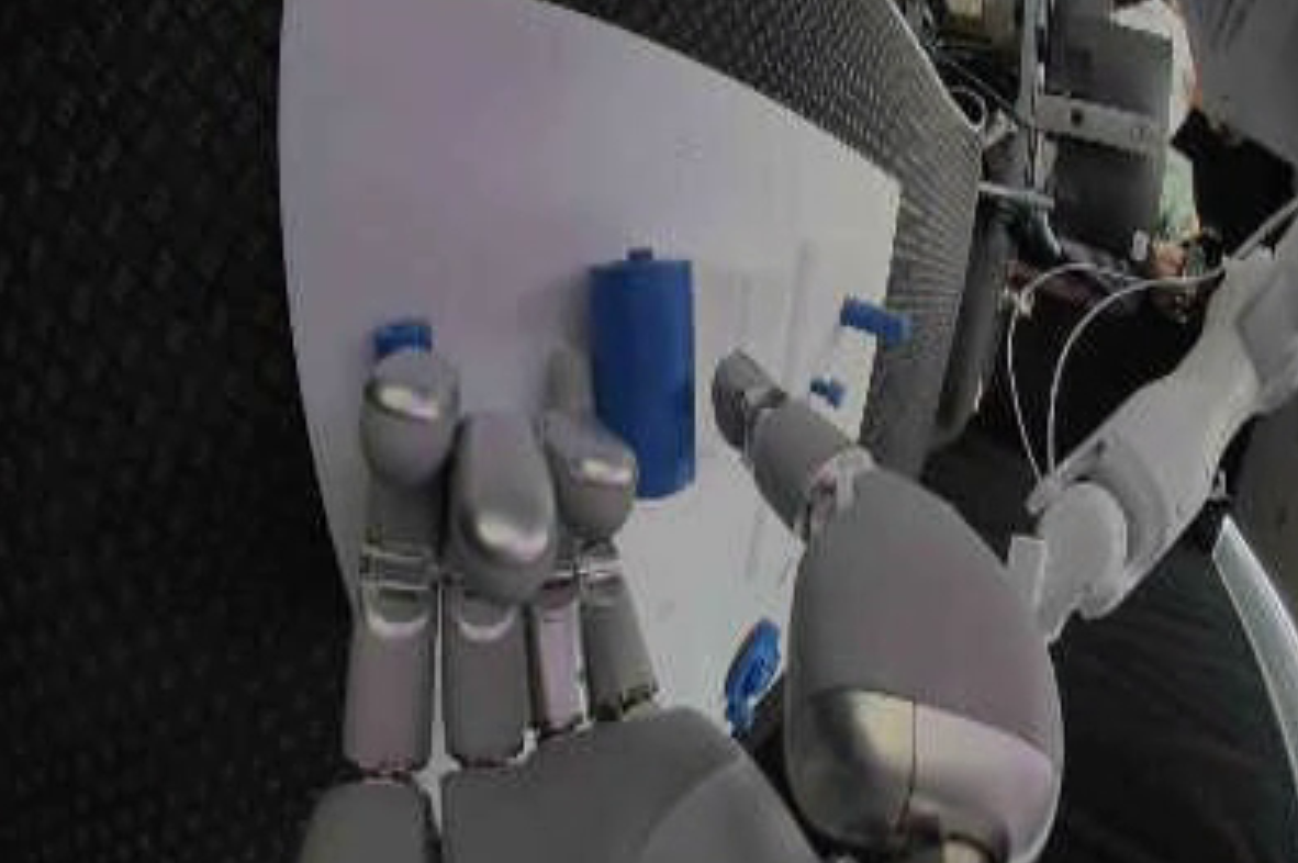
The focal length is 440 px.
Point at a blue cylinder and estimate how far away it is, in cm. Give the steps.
Pixel: (640, 307)
Opposite edges: (594, 373), (693, 373)
Size in pixels = 693 - 594 = 99 px
Actual size ≈ 3.0 cm
Distance = focal length · actual size / size in pixels = 440 · 3.0 / 99 = 13.3 cm
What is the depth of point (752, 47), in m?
0.164
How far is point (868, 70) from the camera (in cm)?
23.4
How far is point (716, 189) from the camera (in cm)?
16.9
